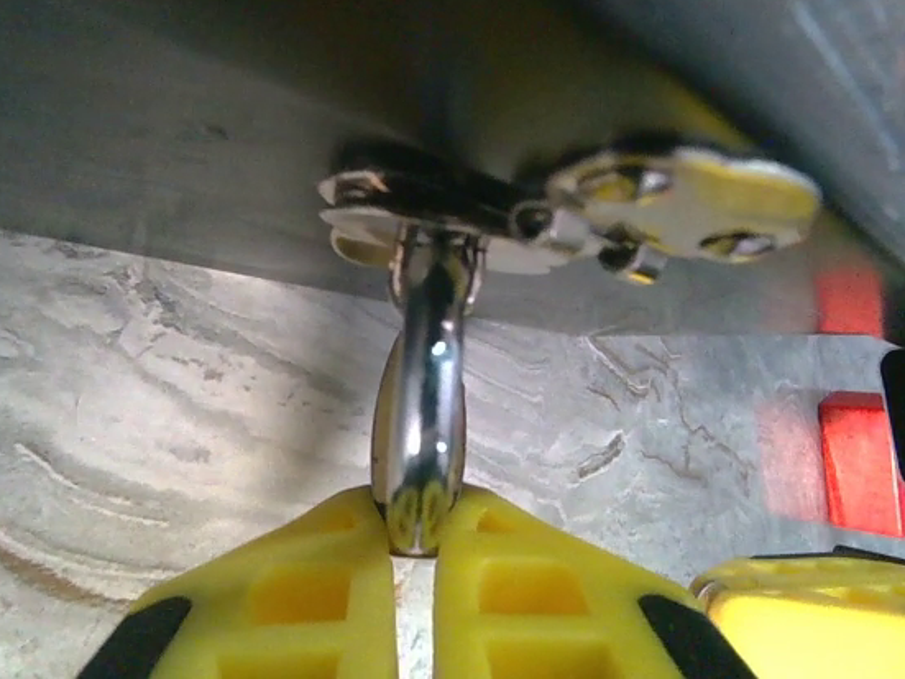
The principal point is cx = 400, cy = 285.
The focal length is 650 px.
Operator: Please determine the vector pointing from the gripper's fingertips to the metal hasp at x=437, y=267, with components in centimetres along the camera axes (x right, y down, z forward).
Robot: (0.2, -3.7, -2.8)
